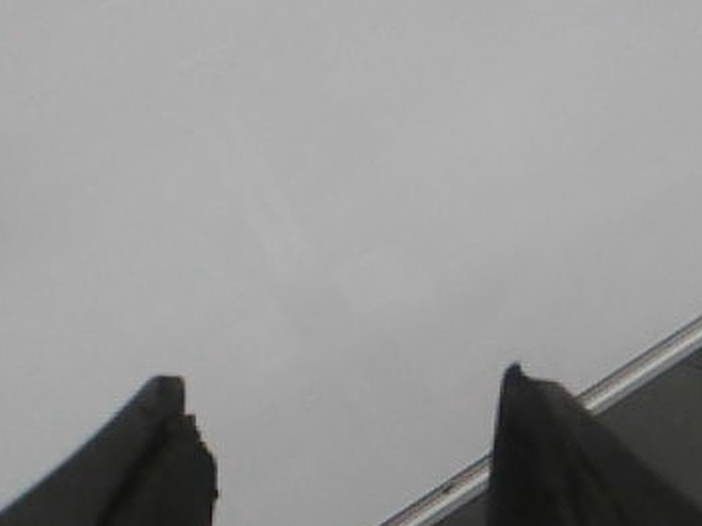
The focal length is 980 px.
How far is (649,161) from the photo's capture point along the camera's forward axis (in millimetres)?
474

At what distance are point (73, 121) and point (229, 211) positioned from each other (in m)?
0.070

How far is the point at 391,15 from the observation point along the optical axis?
385 millimetres

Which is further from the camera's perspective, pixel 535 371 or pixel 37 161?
pixel 535 371

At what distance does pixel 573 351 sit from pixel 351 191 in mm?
161

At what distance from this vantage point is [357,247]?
41.4 cm

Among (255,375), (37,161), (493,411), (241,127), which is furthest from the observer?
(493,411)

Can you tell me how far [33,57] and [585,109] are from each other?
0.796 feet

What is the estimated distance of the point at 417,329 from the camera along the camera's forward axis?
444 mm

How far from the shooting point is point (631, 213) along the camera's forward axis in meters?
0.481

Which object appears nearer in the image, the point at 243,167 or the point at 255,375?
the point at 243,167

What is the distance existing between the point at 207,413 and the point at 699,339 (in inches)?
10.73

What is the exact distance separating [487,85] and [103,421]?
209 mm

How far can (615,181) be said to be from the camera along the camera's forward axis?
0.469 m

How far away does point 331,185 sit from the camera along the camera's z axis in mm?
399

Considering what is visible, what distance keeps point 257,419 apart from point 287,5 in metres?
0.173

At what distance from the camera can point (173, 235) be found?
1.231 ft

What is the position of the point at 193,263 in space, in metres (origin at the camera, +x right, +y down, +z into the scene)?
(-0.062, 0.000, 0.383)

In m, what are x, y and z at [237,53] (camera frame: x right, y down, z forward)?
(-0.042, -0.078, 0.362)

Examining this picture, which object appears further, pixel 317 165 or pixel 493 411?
pixel 493 411

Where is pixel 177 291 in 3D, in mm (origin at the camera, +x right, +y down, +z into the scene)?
(-68, 11, 384)

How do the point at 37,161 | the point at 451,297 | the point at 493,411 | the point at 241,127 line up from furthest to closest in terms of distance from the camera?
the point at 493,411 → the point at 451,297 → the point at 241,127 → the point at 37,161

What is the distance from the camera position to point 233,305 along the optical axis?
0.397 metres
